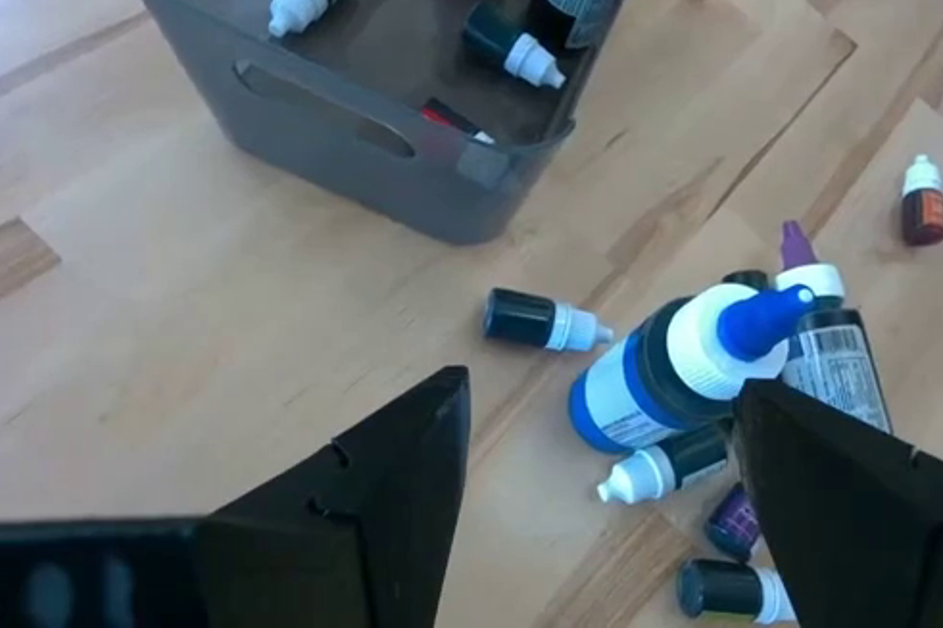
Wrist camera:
What direction, left or right, puts the gripper in line with the white cap at (642, 481)?
right

How far is the white cap at (642, 481) beyond where the jaws currently end, along the gripper axis?
roughly 8.9 cm

